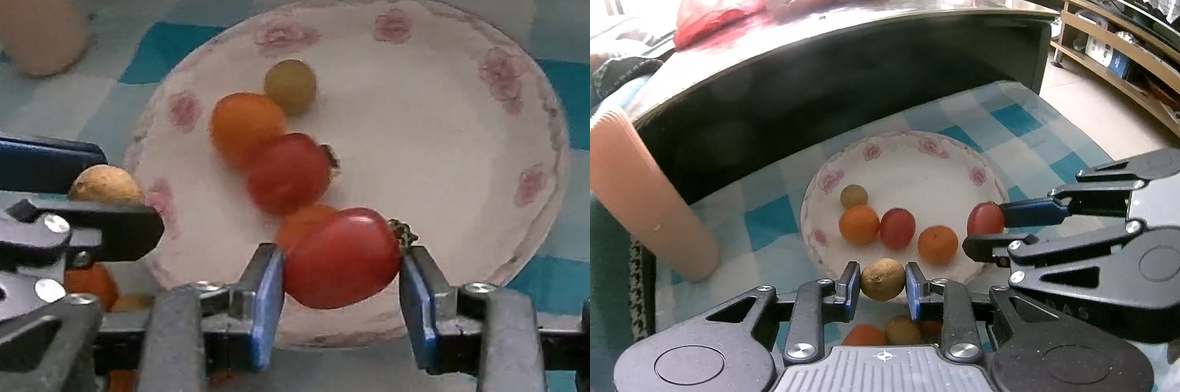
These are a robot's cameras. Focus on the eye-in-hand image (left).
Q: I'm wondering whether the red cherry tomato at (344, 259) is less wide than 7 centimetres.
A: Yes.
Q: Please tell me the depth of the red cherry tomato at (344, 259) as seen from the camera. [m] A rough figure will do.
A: Around 0.13 metres.
